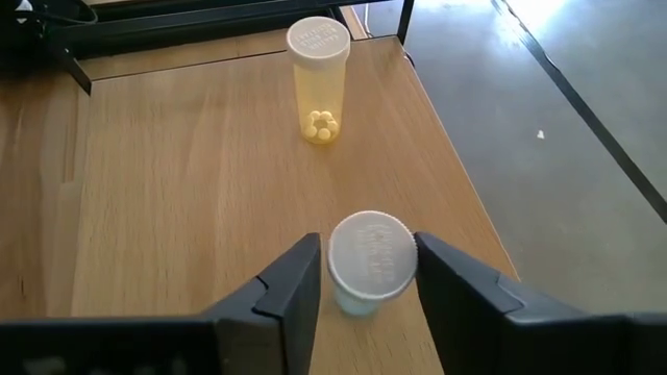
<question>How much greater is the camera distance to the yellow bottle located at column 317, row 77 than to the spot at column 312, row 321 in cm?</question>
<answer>5.9 centimeters</answer>
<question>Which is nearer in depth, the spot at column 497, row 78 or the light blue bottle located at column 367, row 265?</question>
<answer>The light blue bottle located at column 367, row 265</answer>
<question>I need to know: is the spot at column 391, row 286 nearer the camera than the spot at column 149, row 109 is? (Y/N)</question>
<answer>Y</answer>
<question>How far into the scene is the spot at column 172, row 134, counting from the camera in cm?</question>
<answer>18.6 centimeters</answer>
